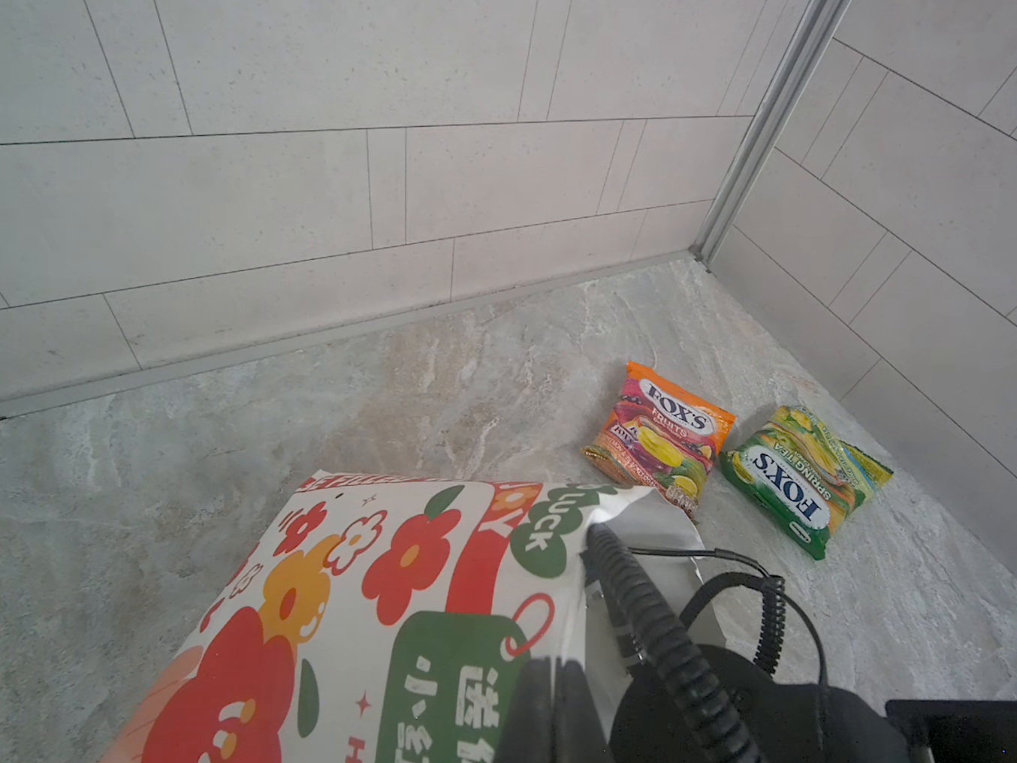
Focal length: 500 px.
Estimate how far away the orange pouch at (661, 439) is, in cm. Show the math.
Actual size ≈ 12.4 cm
Opposite edges: (611, 413), (714, 467)
Size in the image = √((714 - 611)² + (467 - 413)²) = 116 px
Depth = focal length × actual size / size in the image = 500 × 12.4 / 116 = 53.4 cm
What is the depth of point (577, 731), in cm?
6.8
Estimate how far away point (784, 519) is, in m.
0.531
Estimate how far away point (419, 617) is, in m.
0.120
